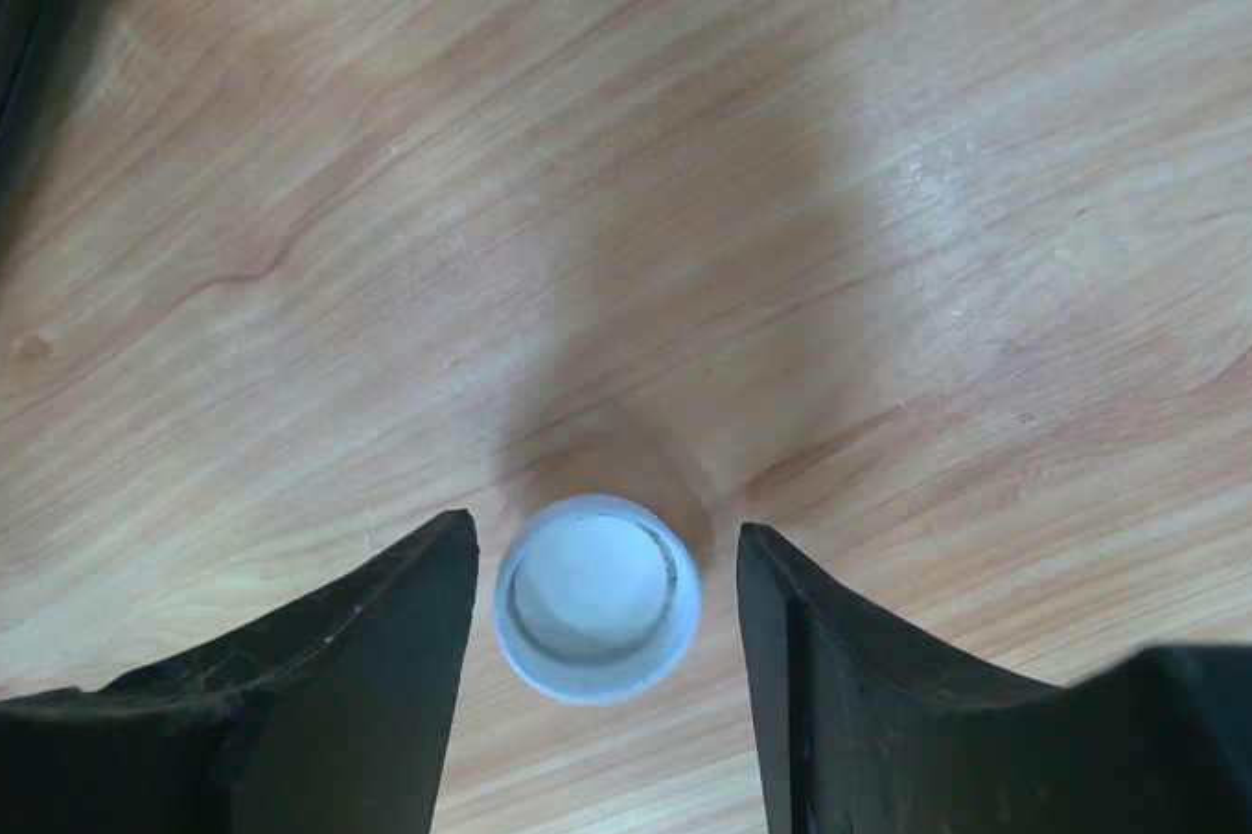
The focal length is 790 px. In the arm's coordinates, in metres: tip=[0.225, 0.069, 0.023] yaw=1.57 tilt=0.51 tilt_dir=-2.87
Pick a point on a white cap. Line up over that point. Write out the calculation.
White cap: pixel (599, 599)
Going straight down, the gripper lands at: (603, 532)
Error right in the image: about 0.000 m
Error up in the image: about -0.011 m
Image right, in the arm's axes = (cos(yaw), sin(yaw)) = (cos(1.57), sin(1.57)) = (0.001, 1.000)
Image up, in the arm's axes = (-sin(yaw), cos(yaw)) = (-1.000, 0.001)
Move = error right * image right + error up * image up = 0.000 * (0.001, 1.000) + (-0.011) * (-1.000, 0.001) = (0.011, 0.000) m
Goal = tip + move = (0.225, 0.069) + (0.011, 0.000) = (0.236, 0.069) m
Length of the move = sqrt(0.011^2 + 0.000^2) = 0.011 m
Lined up to begin with (within 0.02 m)? 0.011 < 0.02, so yes
